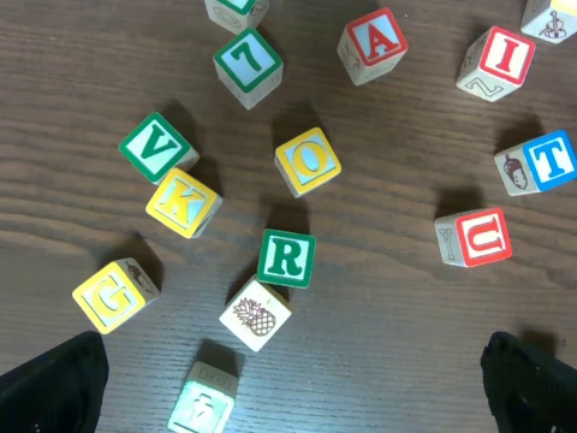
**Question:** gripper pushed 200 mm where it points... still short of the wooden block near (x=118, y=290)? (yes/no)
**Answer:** No.

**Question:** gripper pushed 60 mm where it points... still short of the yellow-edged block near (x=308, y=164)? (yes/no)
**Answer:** Yes.

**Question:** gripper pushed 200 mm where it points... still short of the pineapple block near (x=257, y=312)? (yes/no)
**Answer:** No.

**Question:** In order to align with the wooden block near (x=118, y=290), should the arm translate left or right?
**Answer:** Left.

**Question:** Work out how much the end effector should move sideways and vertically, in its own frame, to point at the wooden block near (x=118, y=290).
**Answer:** Left: 3.7 in and down: 2.3 in.

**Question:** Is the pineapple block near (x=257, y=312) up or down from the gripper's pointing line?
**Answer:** Down.

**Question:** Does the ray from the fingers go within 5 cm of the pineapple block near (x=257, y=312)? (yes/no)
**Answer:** No.

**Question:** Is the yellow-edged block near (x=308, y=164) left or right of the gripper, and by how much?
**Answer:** Right: 0.4 in.

